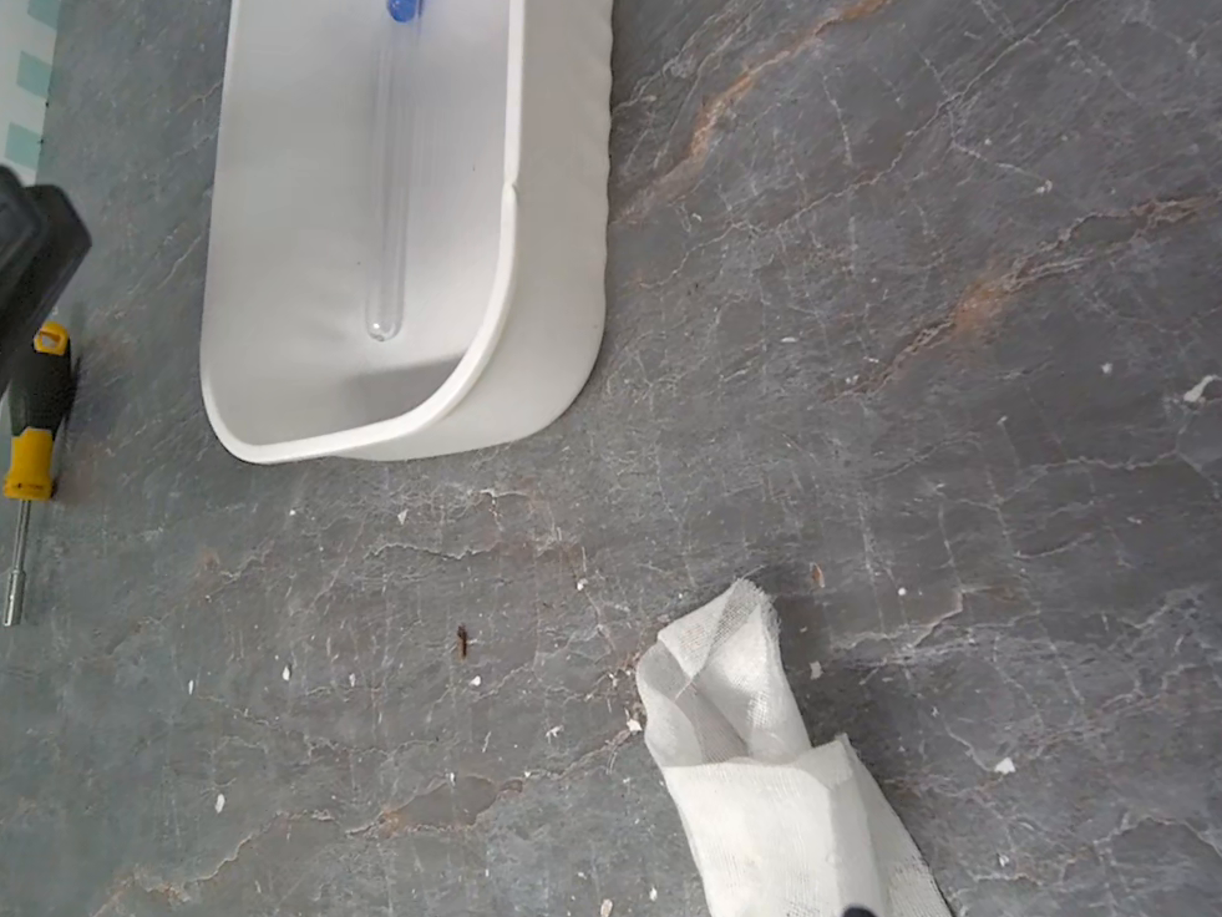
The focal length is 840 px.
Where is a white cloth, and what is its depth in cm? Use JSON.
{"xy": [795, 834], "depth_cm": 19.5}
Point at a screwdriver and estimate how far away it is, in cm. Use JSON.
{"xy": [47, 371], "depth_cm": 53.2}
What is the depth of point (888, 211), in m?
0.245
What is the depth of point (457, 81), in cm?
35.8
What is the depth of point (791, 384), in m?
0.255
